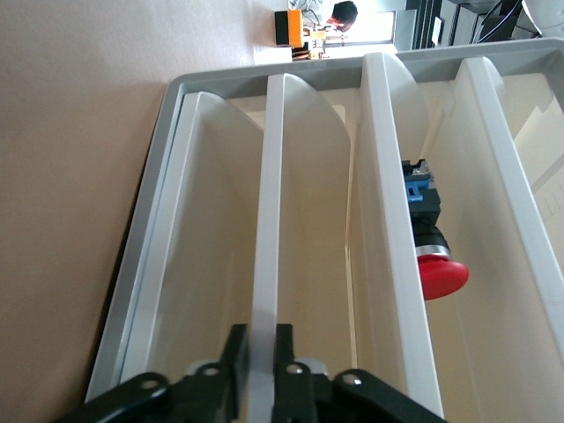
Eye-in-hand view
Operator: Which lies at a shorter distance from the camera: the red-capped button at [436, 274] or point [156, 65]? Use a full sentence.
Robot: Of the red-capped button at [436, 274] and point [156, 65], the shallower in depth is the red-capped button at [436, 274].
